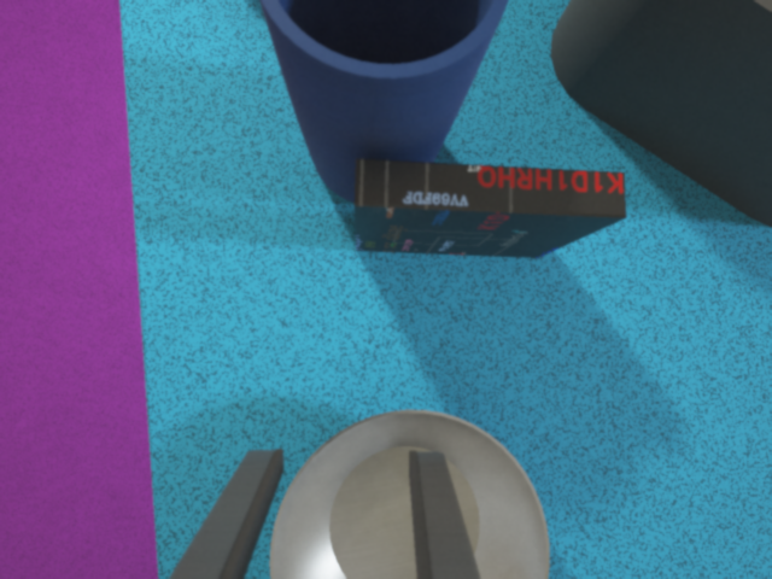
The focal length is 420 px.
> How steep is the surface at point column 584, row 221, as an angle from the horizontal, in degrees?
89
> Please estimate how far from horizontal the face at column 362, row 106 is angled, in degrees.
90
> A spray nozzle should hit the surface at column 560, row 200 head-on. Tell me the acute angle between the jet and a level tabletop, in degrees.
90
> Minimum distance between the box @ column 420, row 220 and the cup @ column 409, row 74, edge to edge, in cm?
0.5
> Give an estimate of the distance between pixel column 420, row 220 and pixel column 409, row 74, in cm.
5.4
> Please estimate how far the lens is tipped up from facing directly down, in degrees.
8
